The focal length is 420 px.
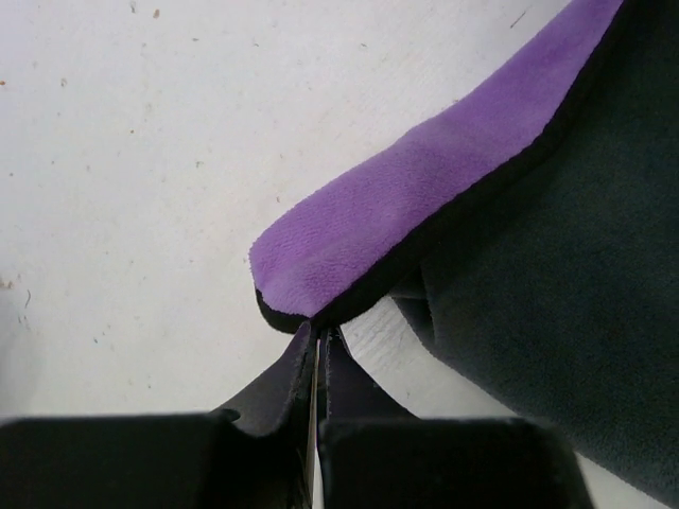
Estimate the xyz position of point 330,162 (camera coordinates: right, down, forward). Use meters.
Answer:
(-0.009, -0.055, 0.240)

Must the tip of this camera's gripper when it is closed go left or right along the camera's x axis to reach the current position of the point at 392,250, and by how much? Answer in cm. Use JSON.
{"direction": "right", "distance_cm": 2.6}

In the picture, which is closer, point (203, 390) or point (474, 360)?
point (474, 360)

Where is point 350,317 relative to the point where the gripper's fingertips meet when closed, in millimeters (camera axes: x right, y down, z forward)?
(10, -3, 2)

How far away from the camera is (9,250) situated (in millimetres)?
360

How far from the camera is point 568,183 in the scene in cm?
17.9

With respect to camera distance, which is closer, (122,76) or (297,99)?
(297,99)

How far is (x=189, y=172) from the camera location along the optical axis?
28.2 centimetres

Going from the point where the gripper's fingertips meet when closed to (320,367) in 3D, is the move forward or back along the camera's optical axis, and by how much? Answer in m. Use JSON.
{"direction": "back", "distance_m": 0.047}

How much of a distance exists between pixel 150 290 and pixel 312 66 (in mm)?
187

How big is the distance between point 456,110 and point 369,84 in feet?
0.190

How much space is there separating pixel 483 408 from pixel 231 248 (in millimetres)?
174

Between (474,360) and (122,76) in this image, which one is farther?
(122,76)

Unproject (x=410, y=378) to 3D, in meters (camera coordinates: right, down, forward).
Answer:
(0.033, 0.063, 0.216)

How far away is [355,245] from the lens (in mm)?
165

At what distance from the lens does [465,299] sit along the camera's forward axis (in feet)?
0.621

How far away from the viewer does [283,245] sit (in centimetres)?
18.0

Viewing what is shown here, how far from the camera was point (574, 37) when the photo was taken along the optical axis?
177 millimetres

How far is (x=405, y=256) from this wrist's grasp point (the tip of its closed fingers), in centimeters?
4.4

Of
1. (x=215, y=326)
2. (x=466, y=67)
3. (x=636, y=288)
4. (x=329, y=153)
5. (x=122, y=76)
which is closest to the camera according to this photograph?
(x=636, y=288)

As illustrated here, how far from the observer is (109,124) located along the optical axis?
1.037 ft

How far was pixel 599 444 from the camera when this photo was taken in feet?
0.558

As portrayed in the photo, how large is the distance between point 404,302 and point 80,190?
0.915 feet

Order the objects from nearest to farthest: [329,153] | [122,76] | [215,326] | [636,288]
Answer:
1. [636,288]
2. [329,153]
3. [215,326]
4. [122,76]

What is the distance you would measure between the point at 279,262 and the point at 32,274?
0.959ft

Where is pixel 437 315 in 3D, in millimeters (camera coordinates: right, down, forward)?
(43, 27, 195)

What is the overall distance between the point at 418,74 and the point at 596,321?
151 mm
